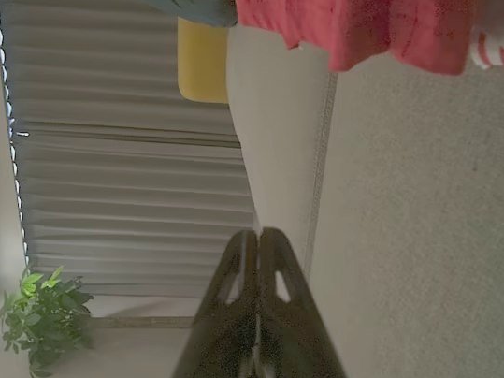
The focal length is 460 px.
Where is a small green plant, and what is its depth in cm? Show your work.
Position in the image: (42, 320)
Edge pixels: (47, 273), (47, 375)
Span in pixels = 375 − 273 = 102 px
Real span ≈ 77.9 cm
Distance = focal length × real span ÷ span in pixels = 460 × 77.9 ÷ 102 = 351.3 cm
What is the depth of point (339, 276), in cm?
35.5
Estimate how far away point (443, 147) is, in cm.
21.2
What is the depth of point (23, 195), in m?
4.042
